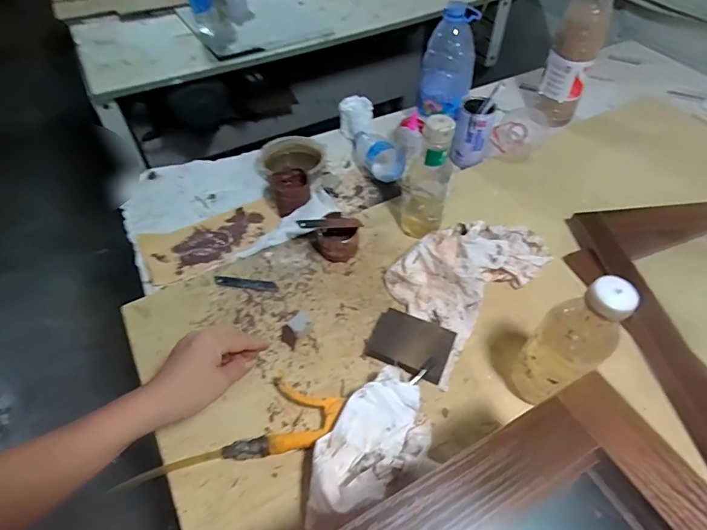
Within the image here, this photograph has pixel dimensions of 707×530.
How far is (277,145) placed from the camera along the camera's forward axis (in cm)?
86.4

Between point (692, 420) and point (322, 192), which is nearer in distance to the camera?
point (692, 420)

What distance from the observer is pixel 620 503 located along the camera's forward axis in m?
0.31

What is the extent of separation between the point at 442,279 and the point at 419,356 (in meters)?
0.13

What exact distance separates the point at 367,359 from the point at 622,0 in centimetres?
126.2

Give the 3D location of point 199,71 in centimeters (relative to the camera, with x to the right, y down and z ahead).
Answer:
(-37.8, -47.4, 105.5)

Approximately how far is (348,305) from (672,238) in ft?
1.79

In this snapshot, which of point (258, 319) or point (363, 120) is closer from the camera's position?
point (258, 319)

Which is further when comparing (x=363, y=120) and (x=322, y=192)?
(x=363, y=120)

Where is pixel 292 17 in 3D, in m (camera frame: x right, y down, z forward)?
(-0.179, -0.731, 1.270)

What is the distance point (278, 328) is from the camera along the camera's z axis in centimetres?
60.9

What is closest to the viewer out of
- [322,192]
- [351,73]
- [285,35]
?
[322,192]

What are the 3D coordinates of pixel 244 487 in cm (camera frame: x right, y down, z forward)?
(-12.2, 25.0, 48.2)

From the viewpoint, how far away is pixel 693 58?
3.634 feet

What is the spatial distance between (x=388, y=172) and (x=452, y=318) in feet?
1.06

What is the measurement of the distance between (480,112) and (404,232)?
28.3 centimetres

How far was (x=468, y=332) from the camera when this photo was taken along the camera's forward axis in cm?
60.3

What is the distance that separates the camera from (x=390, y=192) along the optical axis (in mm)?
808

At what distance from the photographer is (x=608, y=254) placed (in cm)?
64.3

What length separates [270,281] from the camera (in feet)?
2.15

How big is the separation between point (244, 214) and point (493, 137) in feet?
1.75

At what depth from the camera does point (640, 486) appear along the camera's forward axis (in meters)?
0.30

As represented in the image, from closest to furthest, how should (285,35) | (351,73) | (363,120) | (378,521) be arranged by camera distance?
(378,521) → (363,120) → (285,35) → (351,73)
